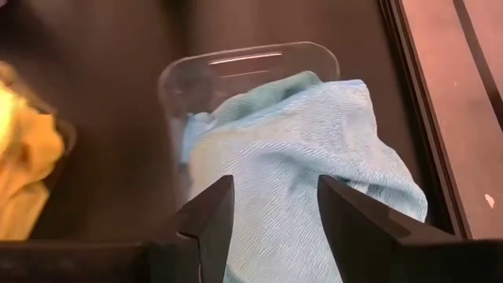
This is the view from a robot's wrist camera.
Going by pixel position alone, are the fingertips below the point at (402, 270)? no
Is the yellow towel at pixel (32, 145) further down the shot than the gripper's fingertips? no
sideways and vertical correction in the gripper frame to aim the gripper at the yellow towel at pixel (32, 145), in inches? 9.2 in to the left / 1.4 in down
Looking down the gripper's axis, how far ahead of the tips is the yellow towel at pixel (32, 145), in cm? about 14.0 cm
